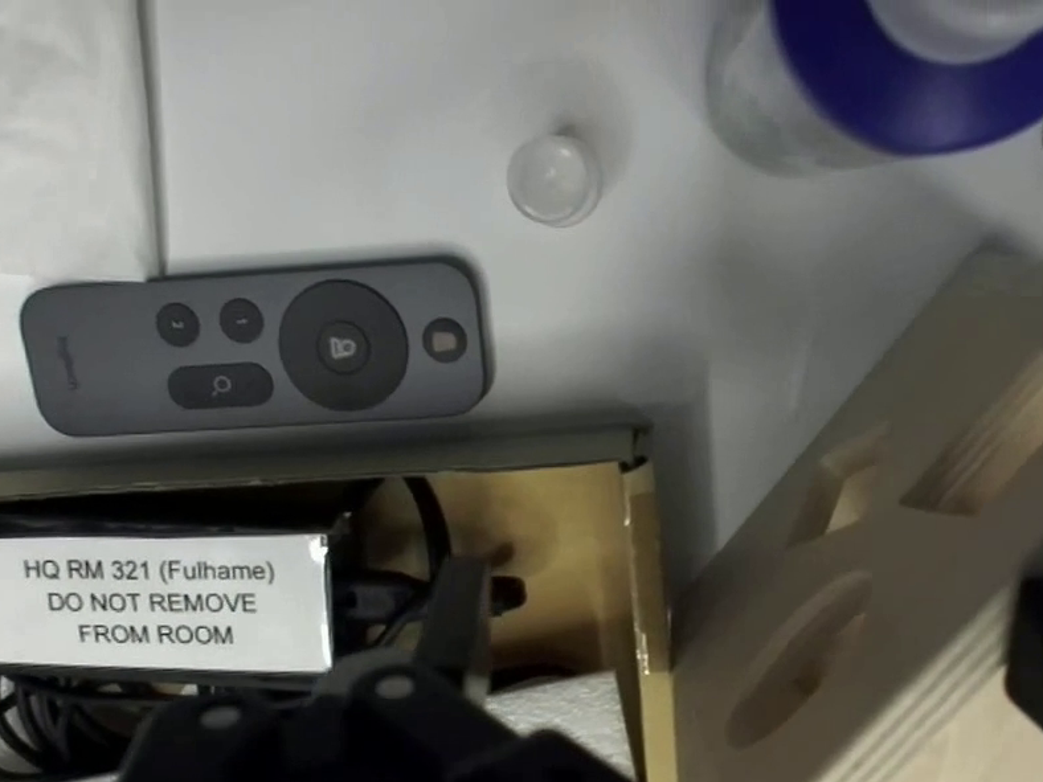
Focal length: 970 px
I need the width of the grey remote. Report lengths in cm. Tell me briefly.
Close to 4.6 cm.
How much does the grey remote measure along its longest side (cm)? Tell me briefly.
I make the grey remote about 14.1 cm.
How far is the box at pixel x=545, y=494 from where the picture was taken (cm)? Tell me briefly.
Close to 30.0 cm.
